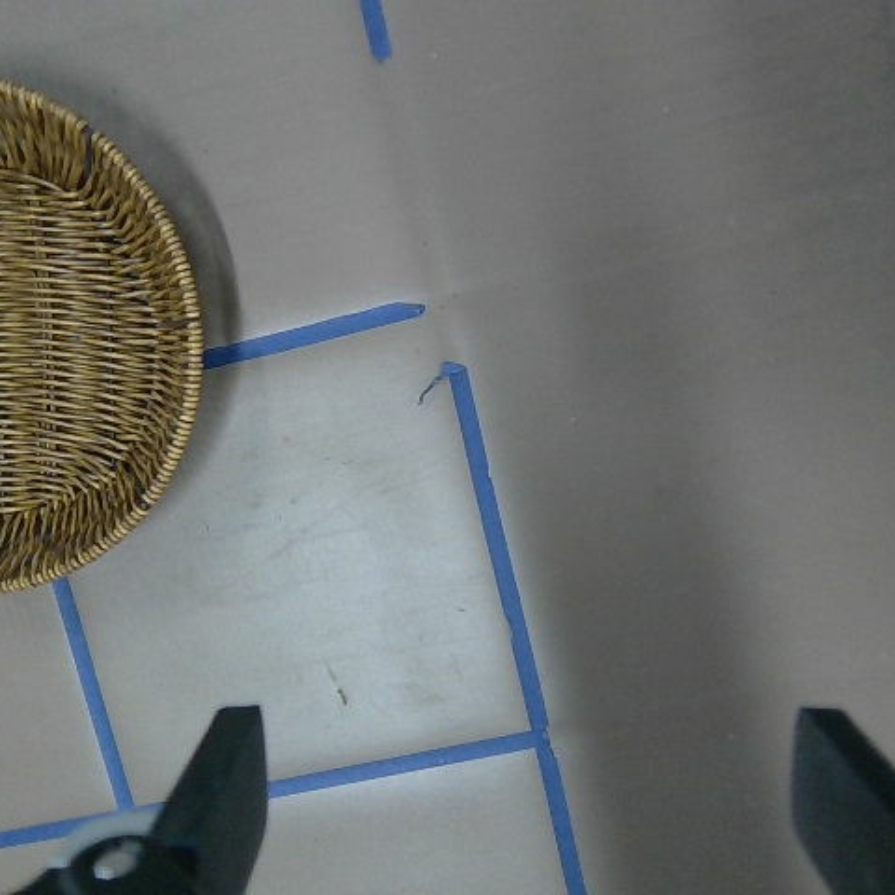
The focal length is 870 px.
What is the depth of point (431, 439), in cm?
44.2
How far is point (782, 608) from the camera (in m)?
0.44
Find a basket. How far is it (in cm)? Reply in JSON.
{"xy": [0, 232], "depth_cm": 43.2}
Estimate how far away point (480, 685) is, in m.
0.46
